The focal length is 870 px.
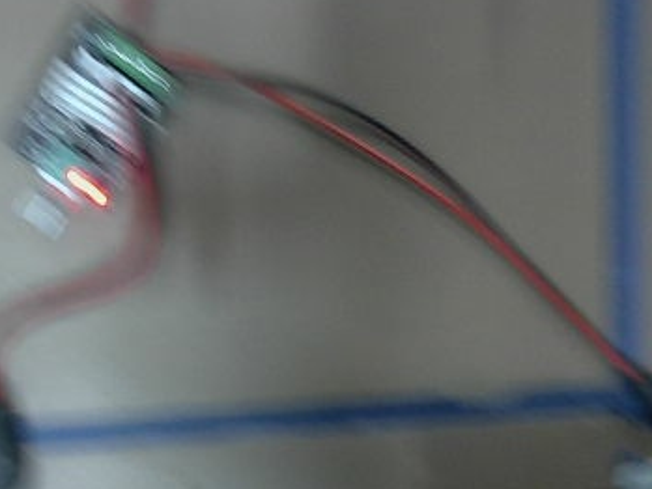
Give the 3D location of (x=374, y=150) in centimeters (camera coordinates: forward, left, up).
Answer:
(28.9, -1.6, 3.1)

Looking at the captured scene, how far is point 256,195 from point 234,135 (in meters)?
0.021

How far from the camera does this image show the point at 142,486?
11.79 inches

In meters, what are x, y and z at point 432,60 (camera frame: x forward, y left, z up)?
(0.288, -0.034, 0.060)

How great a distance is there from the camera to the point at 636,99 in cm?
29.8

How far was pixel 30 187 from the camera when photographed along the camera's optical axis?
0.279 m

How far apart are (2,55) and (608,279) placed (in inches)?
8.49

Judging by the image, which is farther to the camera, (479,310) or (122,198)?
(479,310)

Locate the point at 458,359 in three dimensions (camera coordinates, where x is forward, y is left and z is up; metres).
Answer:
(0.305, -0.045, -0.040)

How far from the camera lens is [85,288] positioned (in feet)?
0.940

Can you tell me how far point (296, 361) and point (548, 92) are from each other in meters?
0.123

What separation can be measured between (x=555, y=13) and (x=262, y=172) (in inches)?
4.26

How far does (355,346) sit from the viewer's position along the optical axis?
0.300 m

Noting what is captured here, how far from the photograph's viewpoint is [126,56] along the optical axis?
0.905 feet

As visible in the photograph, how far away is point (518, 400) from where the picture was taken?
31.0 centimetres

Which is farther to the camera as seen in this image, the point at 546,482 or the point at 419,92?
the point at 546,482

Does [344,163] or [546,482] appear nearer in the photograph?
[344,163]

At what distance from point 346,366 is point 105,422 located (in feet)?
0.281

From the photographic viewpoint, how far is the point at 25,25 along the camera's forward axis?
27.1cm

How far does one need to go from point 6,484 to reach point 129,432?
0.156ft

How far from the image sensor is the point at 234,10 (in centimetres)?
27.8
